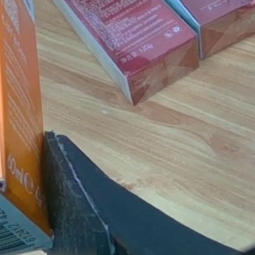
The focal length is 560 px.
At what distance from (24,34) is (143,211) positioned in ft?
0.24

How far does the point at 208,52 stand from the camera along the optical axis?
1.384ft

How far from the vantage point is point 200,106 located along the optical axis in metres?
0.41

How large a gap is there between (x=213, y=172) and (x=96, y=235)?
31.2 centimetres

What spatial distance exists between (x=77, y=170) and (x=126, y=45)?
28.8cm

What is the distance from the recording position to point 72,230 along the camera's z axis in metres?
0.10

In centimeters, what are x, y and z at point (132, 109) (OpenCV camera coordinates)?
(0.2, -1.3, 41.9)

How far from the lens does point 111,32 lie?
40.2 cm

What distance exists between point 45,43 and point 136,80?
102mm

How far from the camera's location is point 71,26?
45.2cm

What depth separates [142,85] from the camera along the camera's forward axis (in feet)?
1.32

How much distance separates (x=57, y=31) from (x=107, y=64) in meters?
0.08

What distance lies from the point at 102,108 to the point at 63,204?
0.32 meters

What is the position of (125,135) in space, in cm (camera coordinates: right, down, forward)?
(-0.3, 0.5, 40.9)

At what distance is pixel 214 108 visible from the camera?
411 mm

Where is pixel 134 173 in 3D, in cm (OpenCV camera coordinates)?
(0.3, 3.1, 39.5)

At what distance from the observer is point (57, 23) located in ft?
1.52

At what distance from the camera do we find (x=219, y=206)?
37.9 cm
